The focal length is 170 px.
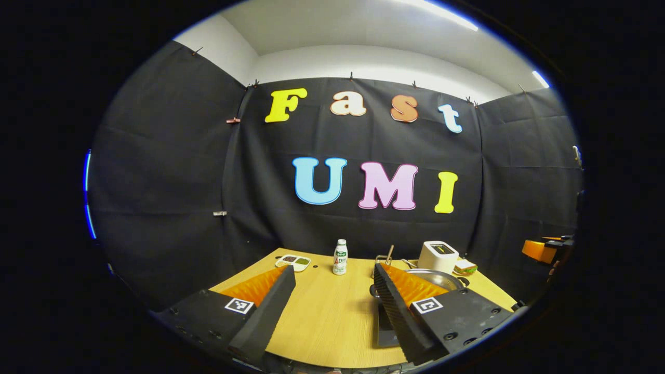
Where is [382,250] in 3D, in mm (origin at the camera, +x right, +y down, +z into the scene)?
(293, 399, 884)

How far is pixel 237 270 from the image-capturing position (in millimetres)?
970

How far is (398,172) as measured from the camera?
0.913m

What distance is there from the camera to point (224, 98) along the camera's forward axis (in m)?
0.873

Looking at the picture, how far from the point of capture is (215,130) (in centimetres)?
89.6

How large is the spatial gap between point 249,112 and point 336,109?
694 mm

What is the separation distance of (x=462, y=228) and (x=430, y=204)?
1.041 feet

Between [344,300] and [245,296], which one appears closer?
[245,296]

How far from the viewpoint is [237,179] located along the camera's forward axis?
41.95 inches

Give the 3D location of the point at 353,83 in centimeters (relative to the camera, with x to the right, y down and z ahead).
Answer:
(15.5, -89.6, 98.5)

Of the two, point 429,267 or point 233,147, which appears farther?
point 233,147

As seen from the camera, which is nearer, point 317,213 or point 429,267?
point 429,267

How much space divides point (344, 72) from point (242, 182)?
1.238 meters

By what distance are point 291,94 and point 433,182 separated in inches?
47.54

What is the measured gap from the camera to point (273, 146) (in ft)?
3.349

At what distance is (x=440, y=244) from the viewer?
0.663m

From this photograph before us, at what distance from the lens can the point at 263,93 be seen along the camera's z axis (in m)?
1.070
